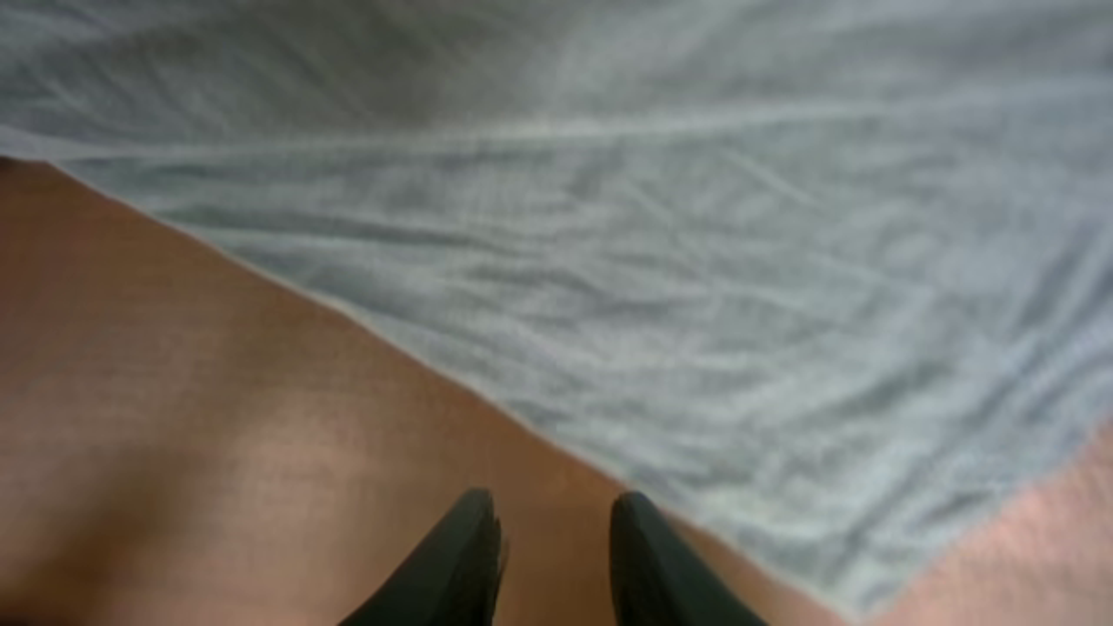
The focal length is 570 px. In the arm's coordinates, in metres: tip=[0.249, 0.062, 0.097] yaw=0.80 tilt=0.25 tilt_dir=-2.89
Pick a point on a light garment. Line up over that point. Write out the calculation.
Light garment: pixel (720, 219)
Where the gripper would land: (619, 325)
Gap right in the image: about 0.030 m
Gap up in the image: about 0.037 m
Image right, in the arm's axes = (cos(yaw), sin(yaw)) = (cos(0.80), sin(0.80)) = (0.697, 0.717)
Image up, in the arm's axes = (-sin(yaw), cos(yaw)) = (-0.717, 0.697)
Move = gap right * image right + gap up * image up = 0.030 * (0.697, 0.717) + 0.037 * (-0.717, 0.697) = (-0.006, 0.047) m
Goal = tip + move = (0.249, 0.062) + (-0.006, 0.047) = (0.243, 0.109) m
Distance to move = sqrt((-0.006)^2 + 0.047^2) = 0.047 m
Already lined up (within 0.02 m)? 0.047 >= 0.02, so no
